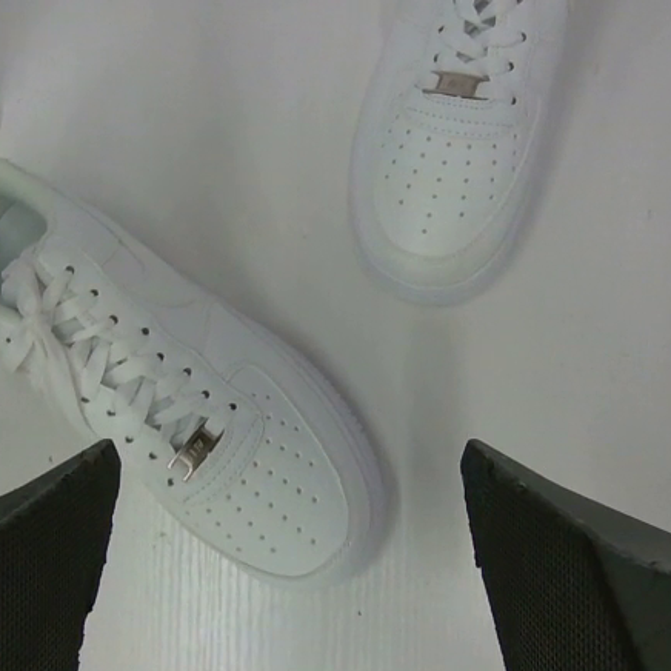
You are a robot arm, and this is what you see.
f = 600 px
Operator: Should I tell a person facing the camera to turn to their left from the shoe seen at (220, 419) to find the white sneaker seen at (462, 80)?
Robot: yes
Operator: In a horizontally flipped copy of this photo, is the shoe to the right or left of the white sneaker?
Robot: right
